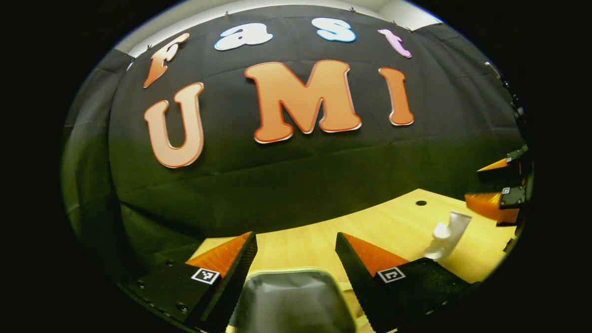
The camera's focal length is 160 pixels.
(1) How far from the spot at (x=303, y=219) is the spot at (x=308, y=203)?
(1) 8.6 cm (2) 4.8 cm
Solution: 1
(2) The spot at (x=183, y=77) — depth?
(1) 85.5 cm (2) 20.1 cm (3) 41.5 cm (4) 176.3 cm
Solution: 3
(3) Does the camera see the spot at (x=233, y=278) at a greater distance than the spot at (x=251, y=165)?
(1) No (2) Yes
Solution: 1
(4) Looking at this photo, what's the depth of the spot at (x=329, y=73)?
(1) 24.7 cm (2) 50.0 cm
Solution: 2
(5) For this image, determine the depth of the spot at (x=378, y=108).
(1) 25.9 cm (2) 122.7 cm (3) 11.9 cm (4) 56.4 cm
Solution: 4
